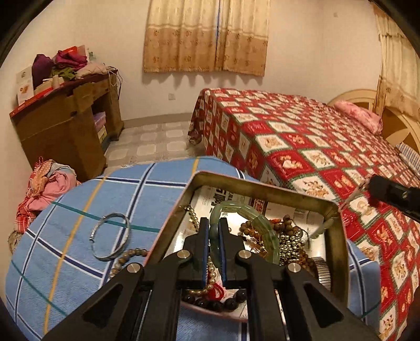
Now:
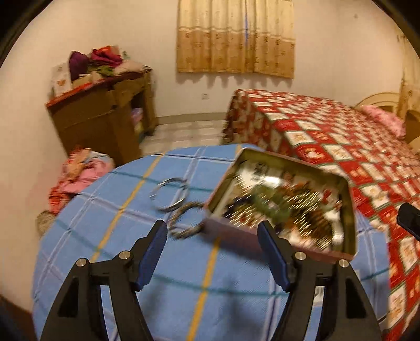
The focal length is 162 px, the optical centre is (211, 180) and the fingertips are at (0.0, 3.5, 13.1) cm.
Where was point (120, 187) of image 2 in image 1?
[61, 224]
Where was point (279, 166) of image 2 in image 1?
[246, 192]
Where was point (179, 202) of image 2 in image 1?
[121, 248]
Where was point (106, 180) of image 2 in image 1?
[49, 214]
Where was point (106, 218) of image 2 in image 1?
[50, 265]
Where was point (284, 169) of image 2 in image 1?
[253, 195]
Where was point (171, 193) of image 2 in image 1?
[112, 234]
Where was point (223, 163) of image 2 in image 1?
[175, 188]
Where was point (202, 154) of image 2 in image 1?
[151, 175]
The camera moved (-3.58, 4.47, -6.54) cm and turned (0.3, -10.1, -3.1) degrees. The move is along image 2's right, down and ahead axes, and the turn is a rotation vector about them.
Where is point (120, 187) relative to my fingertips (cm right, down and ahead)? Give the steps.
Match in image 1: (61, 224)
Lens distortion: too large to triangulate
Depth ~ 26.3 cm
Right of the camera ~ -16.8 cm
Down from the camera ~ 1.1 cm
Offset = (right, down, depth) - fingertips = (-16.8, 1.1, 26.3) - (0.0, 3.5, 13.1) = (-16.8, -2.4, 13.2) cm
Would the fingertips close on that exact spot? no
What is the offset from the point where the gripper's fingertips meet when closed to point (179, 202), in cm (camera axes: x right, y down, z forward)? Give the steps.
Match in image 1: (121, 248)
Lens distortion: too large to triangulate
Depth ~ 24.2 cm
Right of the camera = (x - centre x) * depth / focal length = (179 - 211) * 24.2 / 162 = -4.8 cm
Down from the camera = (y - centre y) * depth / focal length = (202 - 180) * 24.2 / 162 = 3.3 cm
Offset = (right, down, depth) - fingertips = (-4.8, 3.3, 24.2) - (0.0, 3.5, 13.1) = (-4.8, -0.2, 11.1) cm
Would the fingertips close on that exact spot? no
